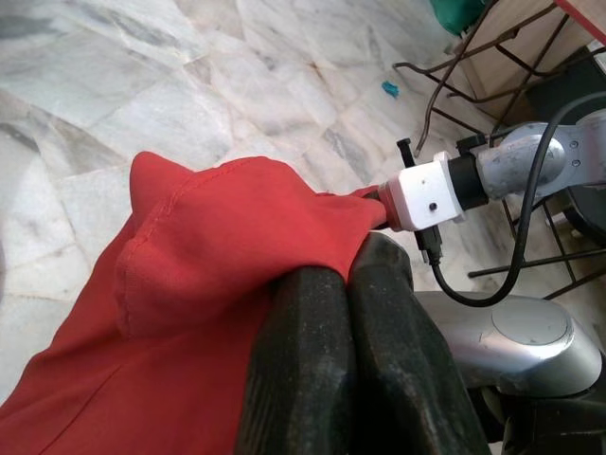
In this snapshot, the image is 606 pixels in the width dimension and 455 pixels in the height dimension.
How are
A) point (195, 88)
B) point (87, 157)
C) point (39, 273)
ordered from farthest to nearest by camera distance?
1. point (195, 88)
2. point (87, 157)
3. point (39, 273)

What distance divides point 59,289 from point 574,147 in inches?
33.29

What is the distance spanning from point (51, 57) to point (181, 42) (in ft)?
1.32

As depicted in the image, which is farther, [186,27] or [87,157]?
[186,27]

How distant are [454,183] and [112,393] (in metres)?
0.28

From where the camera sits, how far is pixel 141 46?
3.791ft

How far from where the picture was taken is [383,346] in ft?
0.19

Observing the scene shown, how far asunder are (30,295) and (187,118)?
61.2cm

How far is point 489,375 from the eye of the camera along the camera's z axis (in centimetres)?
31.7

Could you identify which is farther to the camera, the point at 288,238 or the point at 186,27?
the point at 186,27

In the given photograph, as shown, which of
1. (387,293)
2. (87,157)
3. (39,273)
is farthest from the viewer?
(87,157)

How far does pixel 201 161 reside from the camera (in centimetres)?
106.2

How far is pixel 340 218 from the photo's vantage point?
0.09 meters

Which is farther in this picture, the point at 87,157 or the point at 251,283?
the point at 87,157

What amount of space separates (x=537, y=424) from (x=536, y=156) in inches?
8.03

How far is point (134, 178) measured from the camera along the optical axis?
0.12 meters

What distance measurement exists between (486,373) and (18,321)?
0.77m

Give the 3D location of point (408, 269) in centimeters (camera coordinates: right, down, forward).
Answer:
(2.2, 1.0, 8.5)

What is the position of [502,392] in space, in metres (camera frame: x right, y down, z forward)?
(0.165, 0.143, 0.323)

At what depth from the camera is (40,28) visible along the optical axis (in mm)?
1007

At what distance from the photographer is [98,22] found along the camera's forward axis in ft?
3.67

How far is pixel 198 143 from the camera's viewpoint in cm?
108.5

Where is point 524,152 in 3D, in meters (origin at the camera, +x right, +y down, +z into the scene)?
(0.162, -0.053, 0.286)
